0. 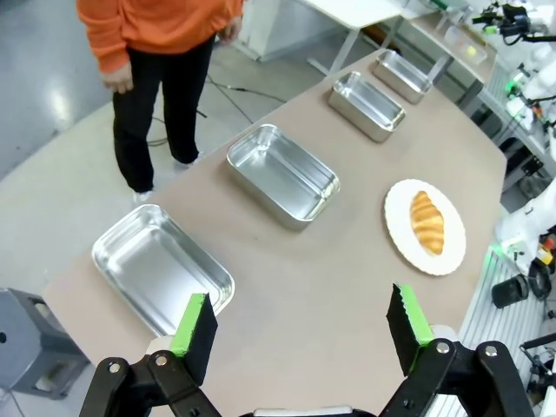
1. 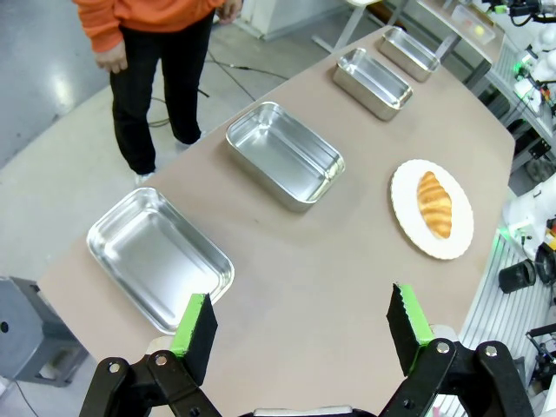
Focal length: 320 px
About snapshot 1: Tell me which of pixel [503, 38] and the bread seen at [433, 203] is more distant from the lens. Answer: Pixel [503, 38]
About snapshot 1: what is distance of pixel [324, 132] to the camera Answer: Around 606 mm
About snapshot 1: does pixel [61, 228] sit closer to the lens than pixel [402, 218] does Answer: Nope
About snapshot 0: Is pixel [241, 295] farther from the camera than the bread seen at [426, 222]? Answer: Nope
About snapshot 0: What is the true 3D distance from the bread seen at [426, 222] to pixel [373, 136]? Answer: Around 235 mm
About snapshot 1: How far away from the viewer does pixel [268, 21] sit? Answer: Around 1913 mm
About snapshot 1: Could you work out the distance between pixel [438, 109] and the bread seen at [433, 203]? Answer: Around 354 mm
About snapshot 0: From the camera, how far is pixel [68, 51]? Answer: Around 1713 mm
